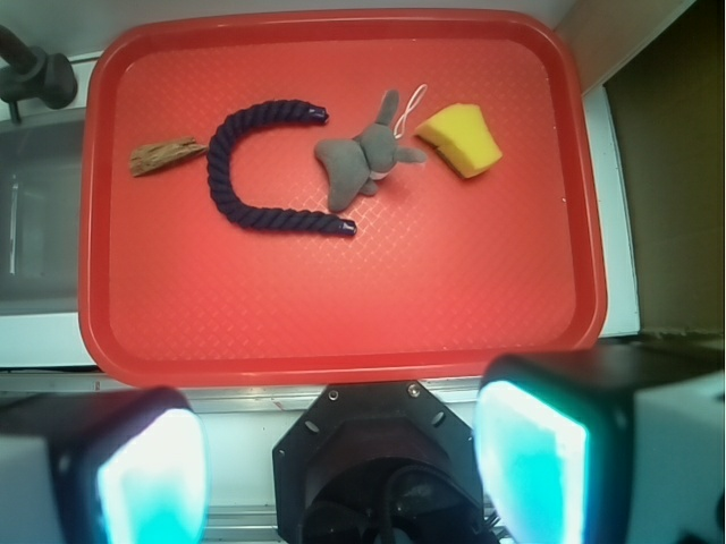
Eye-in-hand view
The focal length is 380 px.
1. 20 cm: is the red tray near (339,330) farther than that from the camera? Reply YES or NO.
YES
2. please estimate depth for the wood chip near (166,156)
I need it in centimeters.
28.6
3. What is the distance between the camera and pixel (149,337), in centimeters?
28.8
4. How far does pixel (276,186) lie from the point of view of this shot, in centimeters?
29.6
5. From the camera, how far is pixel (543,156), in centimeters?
30.1
